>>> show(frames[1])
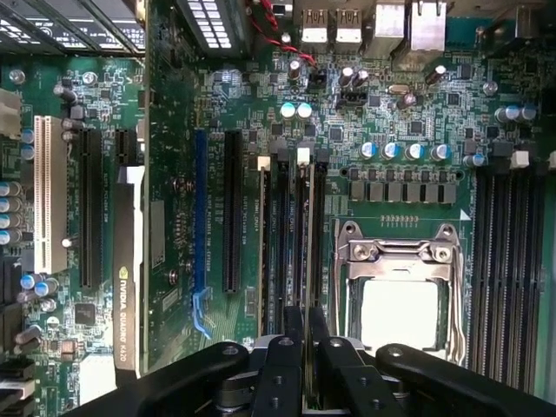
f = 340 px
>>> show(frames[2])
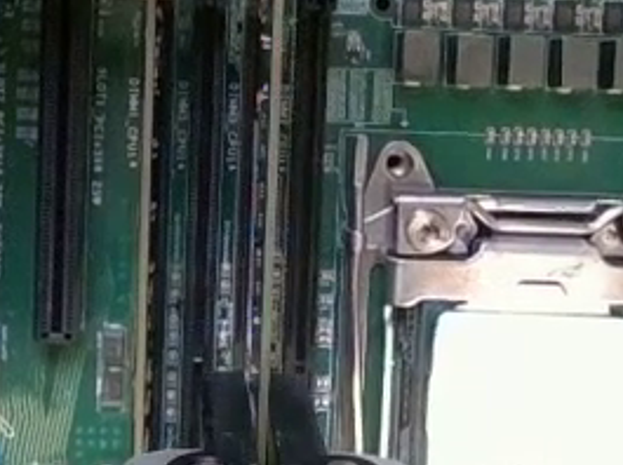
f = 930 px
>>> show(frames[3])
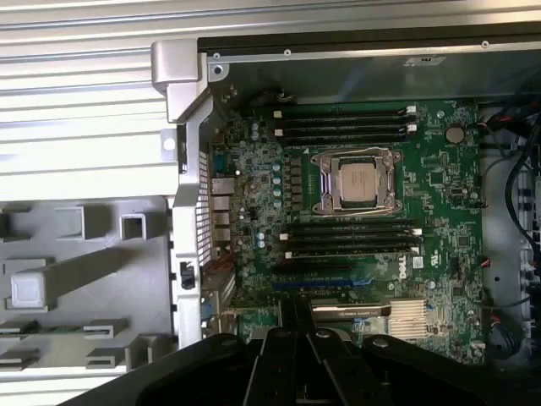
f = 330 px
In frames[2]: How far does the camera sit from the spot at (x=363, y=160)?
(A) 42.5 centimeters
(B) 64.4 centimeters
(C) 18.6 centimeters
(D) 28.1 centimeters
(C) 18.6 centimeters
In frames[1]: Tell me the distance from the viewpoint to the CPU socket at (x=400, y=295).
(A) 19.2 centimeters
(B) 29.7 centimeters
(A) 19.2 centimeters
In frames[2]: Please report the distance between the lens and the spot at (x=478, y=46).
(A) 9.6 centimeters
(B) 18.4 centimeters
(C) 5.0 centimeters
(B) 18.4 centimeters
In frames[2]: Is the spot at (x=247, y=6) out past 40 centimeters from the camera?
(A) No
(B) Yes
(A) No
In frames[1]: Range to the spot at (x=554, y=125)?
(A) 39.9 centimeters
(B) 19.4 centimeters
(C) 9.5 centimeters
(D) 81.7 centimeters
(B) 19.4 centimeters
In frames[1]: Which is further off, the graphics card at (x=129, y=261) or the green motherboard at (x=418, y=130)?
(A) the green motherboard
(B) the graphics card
(A) the green motherboard
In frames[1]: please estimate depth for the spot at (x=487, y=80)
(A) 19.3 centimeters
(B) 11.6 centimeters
(A) 19.3 centimeters
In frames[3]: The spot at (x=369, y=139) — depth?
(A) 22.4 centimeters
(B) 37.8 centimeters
(B) 37.8 centimeters
